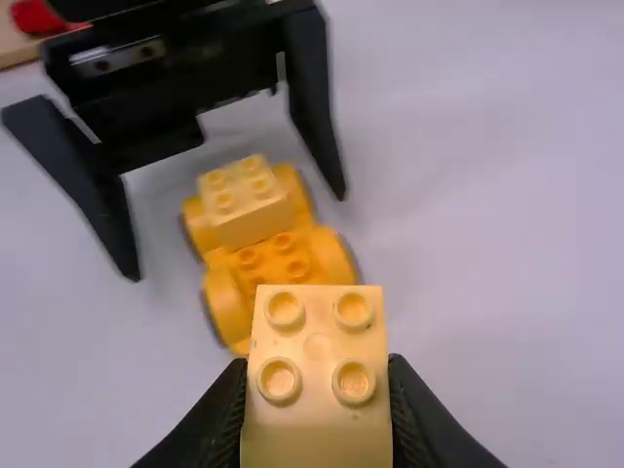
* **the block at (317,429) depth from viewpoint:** 79 millimeters
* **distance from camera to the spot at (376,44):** 316 millimeters
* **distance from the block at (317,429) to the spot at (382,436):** 13 millimeters
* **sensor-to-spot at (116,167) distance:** 194 millimeters
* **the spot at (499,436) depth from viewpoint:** 128 millimeters
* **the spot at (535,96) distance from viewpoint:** 243 millimeters
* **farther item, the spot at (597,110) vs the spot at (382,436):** the spot at (597,110)
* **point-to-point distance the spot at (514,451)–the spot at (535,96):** 215 millimeters
